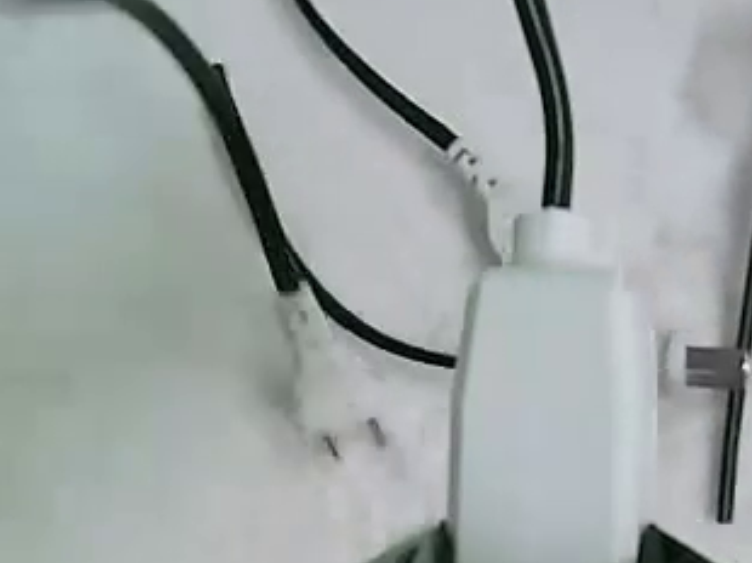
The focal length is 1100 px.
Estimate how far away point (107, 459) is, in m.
0.289
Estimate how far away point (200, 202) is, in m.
0.280
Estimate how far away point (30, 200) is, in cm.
28.4
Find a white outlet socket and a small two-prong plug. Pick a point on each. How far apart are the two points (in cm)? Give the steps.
White outlet socket: at (542, 481), depth ≈ 12.1 cm
Small two-prong plug: at (331, 394), depth ≈ 28.0 cm
Offset in the image plane ≈ 5.1 cm
Depth offset = 28.0 - 12.1 = 15.9 cm
Total distance = √(offset in the image plane² + depth offset²) = √(5.1² + 15.9²) = 16.7 cm
